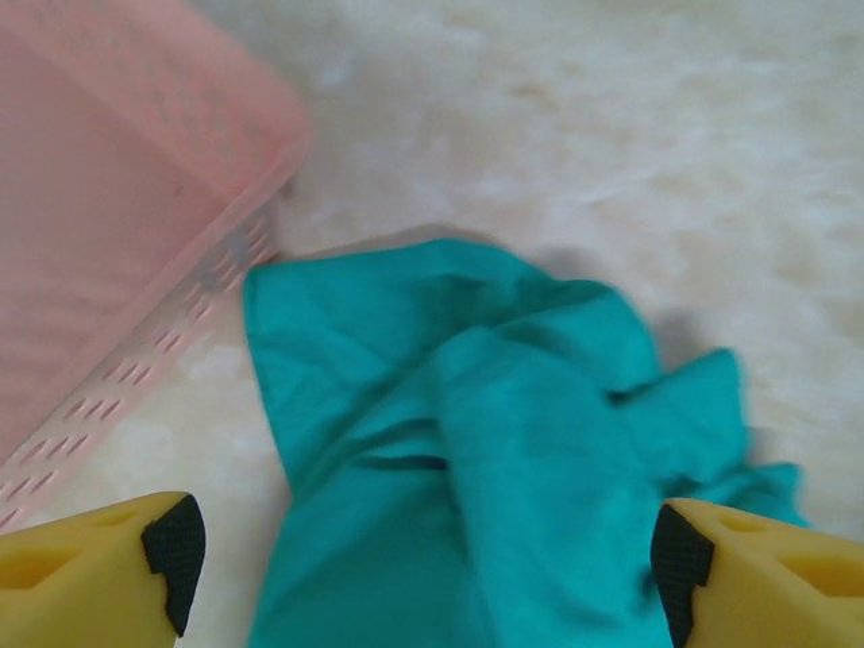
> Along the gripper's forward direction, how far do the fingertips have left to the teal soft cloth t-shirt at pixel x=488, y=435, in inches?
2.9
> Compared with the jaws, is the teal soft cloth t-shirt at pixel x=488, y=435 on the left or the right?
right
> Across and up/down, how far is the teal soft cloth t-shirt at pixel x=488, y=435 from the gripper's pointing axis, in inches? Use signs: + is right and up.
0.8, -1.4
